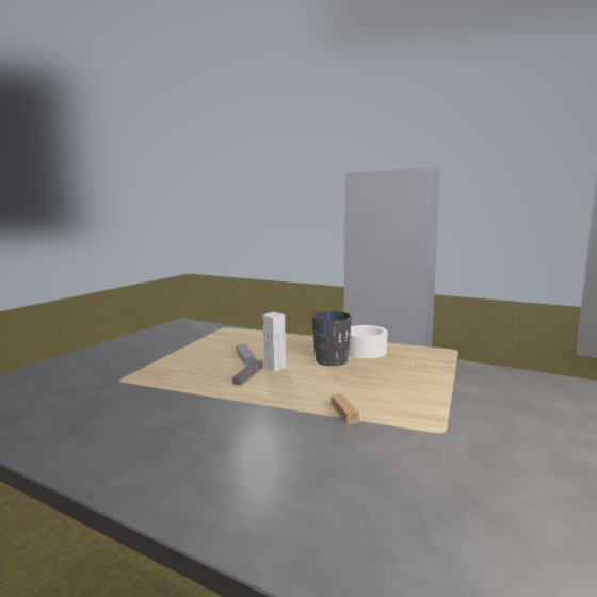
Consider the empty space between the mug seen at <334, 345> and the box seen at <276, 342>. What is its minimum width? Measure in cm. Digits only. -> 6.5
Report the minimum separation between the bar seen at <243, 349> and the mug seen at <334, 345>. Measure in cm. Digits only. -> 12.7
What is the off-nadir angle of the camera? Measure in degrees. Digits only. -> 78
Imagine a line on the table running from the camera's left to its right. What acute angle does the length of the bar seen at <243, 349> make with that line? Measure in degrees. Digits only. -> 71
